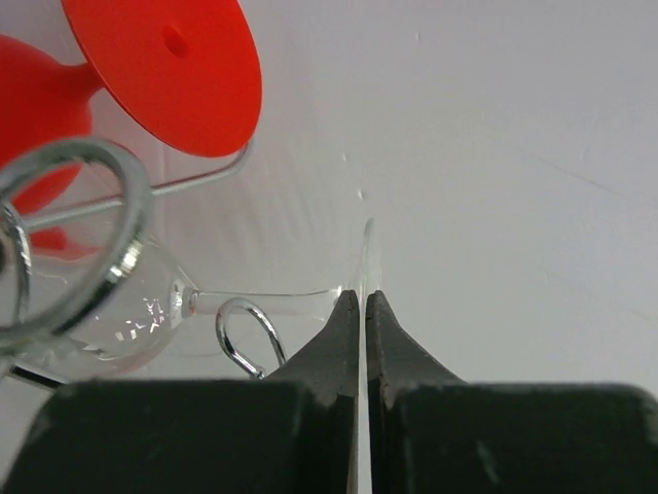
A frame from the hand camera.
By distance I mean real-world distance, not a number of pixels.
What is the Euclidean distance between point [400, 239] and point [348, 263]? Answer in a sentence. Answer: They're about 1.4 inches apart.
camera to point [484, 168] distance pls
Tell me briefly. Answer: Somewhere near 8.9 inches.
If I'm looking through this camera, how far away is point [209, 214]? Tell me briefly. Answer: Depth: 10.5 inches.
Does the camera see point [429, 151] from a shorter distance than point [348, 263]? Answer: yes
So how far is point [429, 151] from point [200, 271]? Tell me briefly. Answer: approx 6.1 inches
Depth estimate for point [596, 141], please. Answer in a sentence. Answer: I'd estimate 8.2 inches.
What distance separates point [400, 239] from the camera? Answer in a sentence. Answer: It's about 9.8 inches away.
